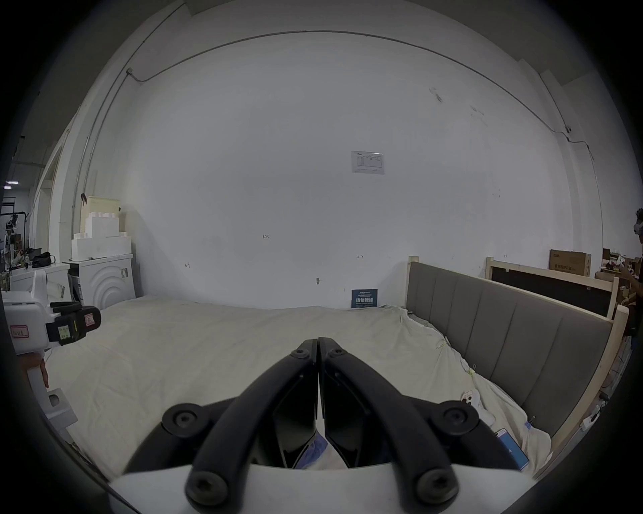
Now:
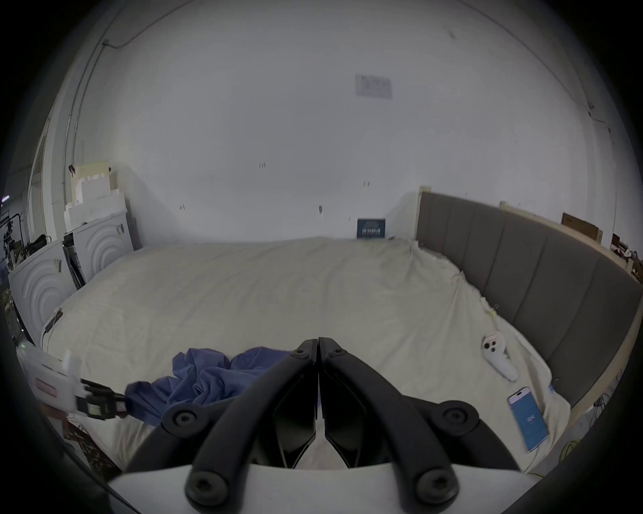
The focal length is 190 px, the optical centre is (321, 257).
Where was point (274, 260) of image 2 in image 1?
[275, 329]
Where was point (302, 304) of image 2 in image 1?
hidden
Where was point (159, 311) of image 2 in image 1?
[170, 367]
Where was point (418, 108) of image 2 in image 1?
[407, 182]
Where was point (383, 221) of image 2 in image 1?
[375, 291]
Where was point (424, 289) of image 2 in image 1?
[411, 356]
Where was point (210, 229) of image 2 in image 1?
[213, 290]
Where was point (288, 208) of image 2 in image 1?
[288, 278]
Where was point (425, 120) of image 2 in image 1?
[413, 193]
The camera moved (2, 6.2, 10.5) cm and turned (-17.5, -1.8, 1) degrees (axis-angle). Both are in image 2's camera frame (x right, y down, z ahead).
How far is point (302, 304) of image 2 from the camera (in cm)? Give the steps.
In image 1: hidden, so can't triangulate
Estimated depth ~ 53.2 cm
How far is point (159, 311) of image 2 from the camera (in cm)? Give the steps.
In image 1: (170, 367)
Lens distortion: too large to triangulate
Estimated depth ~ 45.3 cm
